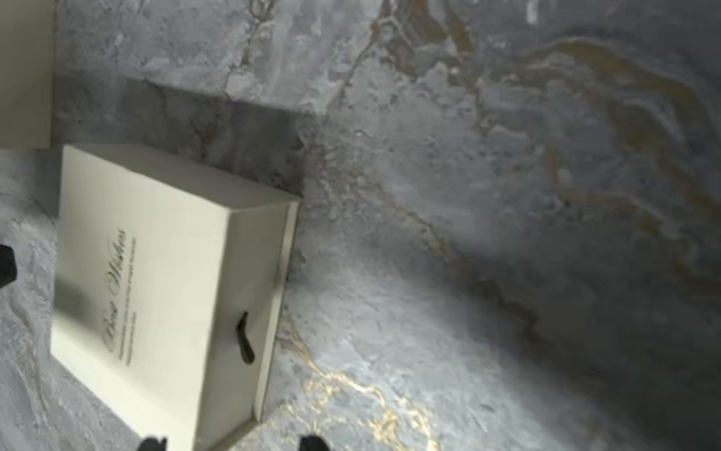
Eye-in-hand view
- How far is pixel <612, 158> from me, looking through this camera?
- 114 millimetres
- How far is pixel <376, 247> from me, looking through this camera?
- 137 millimetres
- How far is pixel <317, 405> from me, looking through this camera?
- 151 millimetres
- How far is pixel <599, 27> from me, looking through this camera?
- 111 millimetres
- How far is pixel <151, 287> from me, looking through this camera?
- 129 millimetres
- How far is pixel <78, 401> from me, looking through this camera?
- 213 millimetres
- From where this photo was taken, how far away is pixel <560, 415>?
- 124 millimetres
